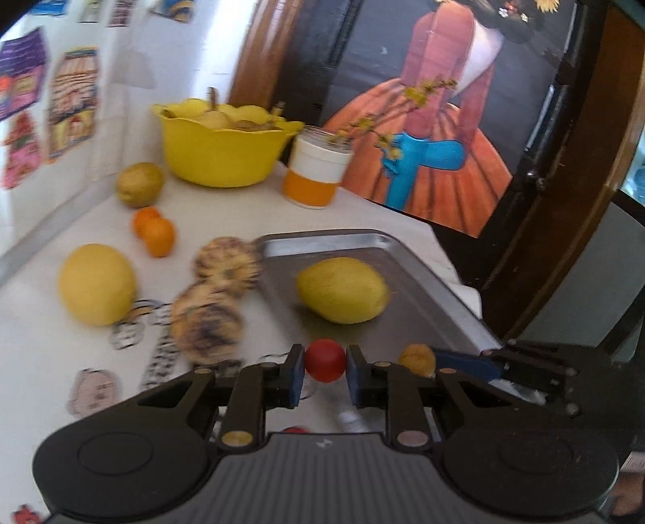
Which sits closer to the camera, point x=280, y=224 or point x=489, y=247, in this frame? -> Point x=280, y=224.
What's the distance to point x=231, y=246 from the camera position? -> 21 centimeters.
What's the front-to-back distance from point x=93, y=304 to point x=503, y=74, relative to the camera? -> 41 centimeters.
